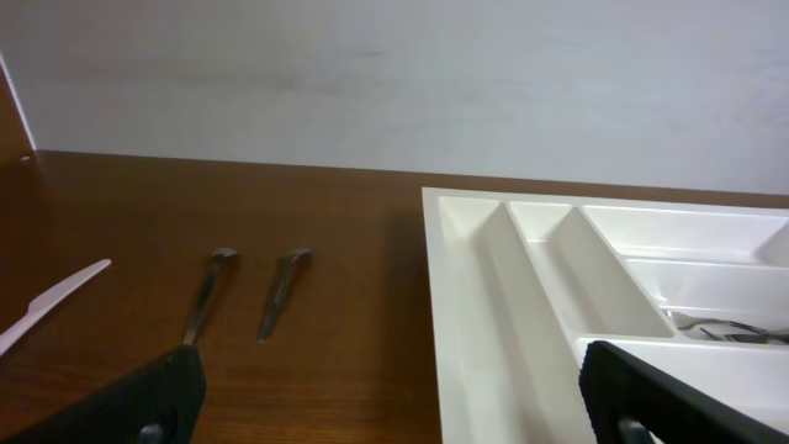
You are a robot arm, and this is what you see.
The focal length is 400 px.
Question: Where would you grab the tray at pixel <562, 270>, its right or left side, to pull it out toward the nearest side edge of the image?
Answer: Right

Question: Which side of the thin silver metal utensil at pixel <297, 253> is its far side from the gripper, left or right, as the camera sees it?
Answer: Left

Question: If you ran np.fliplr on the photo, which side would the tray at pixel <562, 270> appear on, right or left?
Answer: Left

